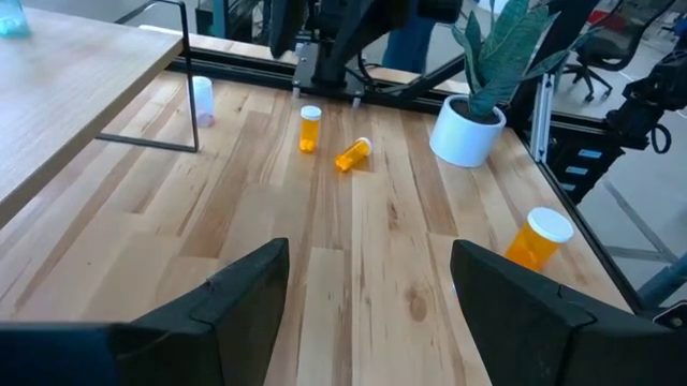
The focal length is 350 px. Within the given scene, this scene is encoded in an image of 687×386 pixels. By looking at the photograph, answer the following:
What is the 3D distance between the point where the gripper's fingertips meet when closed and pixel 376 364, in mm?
226

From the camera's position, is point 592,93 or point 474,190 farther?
point 592,93

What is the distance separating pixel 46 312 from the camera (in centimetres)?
28.0

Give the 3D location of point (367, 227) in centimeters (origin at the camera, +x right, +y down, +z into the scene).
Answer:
(2.6, 3.8, 41.3)

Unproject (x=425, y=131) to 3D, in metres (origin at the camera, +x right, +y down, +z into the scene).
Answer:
(0.140, -0.113, 0.610)

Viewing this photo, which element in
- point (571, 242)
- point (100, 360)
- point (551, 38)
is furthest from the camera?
point (551, 38)

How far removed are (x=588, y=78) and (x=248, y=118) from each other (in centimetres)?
395.4

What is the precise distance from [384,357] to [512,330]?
253 mm

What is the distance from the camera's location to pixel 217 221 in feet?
1.247

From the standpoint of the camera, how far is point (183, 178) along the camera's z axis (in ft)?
1.378

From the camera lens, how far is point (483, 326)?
0.087m

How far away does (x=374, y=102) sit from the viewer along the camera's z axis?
644mm

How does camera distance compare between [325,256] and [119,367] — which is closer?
[119,367]

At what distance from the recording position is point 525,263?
15.63 inches

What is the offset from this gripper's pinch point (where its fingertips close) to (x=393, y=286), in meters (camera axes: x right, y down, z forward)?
(0.039, 0.075, 0.249)

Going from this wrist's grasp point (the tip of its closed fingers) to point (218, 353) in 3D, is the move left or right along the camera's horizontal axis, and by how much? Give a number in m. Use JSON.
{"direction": "left", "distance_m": 0.031}

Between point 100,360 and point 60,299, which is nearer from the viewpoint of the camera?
point 100,360

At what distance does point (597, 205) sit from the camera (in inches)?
74.89

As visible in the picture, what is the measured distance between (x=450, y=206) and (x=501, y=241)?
78mm

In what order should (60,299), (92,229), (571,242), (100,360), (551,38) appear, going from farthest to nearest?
(551,38), (571,242), (92,229), (60,299), (100,360)

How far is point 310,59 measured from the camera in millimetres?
675

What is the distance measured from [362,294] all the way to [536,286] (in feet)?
0.932

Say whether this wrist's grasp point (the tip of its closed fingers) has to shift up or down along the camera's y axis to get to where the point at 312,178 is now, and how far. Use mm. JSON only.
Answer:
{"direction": "up", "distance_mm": 42}

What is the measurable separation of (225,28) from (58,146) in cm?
162.5

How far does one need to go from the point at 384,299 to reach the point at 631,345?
0.307m

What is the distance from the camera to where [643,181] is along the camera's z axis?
2.179 meters

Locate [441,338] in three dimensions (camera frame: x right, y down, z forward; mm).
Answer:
(90, 134, 325)
